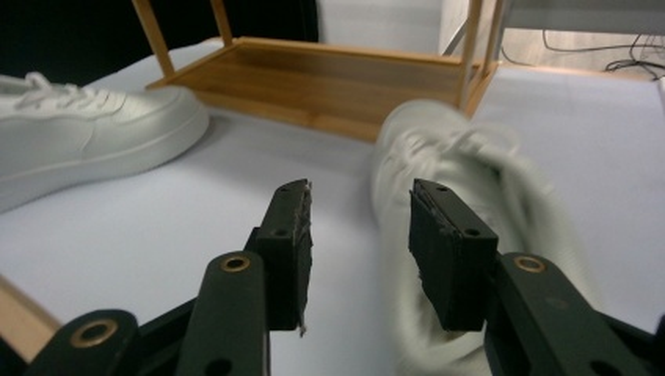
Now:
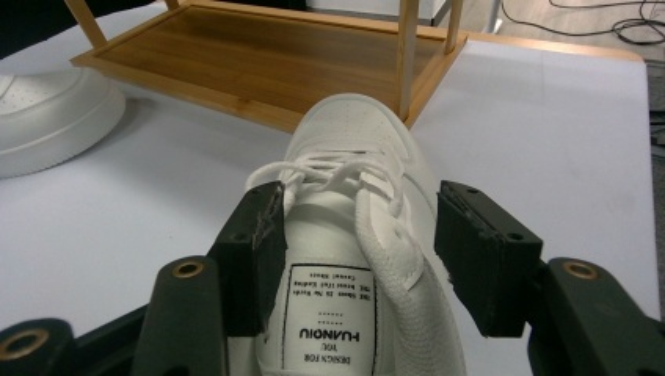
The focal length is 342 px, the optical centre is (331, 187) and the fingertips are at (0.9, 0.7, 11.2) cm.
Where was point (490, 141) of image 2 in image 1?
[534, 143]
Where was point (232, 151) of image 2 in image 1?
[310, 155]
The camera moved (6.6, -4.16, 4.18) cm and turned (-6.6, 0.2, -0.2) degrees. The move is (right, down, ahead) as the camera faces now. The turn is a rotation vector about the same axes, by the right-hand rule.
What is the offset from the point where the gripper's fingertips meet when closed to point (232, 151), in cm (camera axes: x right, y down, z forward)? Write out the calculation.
Match in image 1: (310, 155)
Lens distortion: small
With the camera's turn undone = (310, 155) rotated by (6.6, -0.2, 0.2) degrees = (309, 115)
Shift in x = 309 - 232 = 77 px
Pixels from centre = 309 - 331 = -22 px
Depth = (focal length * move right - pixels from centre * move ahead) / shift = (342 * 6.6 - (-22) * 4.18) / 77 = (2257.2 - (-91.96)) / 77 = 2349.16 / 77 = 30.5 cm
Right of the camera = (x - centre x) * depth / focal length = (232 - 331) * 30.5 / 342 = -8.8 cm
Down from the camera = (y - centre y) * depth / focal length = (151 - 187) * 30.5 / 342 = -3.2 cm
From the fingertips = (right, down, depth) - fingertips = (-8.8, -3.2, 30.5) - (0.9, 0.7, 11.2) = (-9.7, -3.9, 19.3) cm
Would closing now pinch that exact spot? no
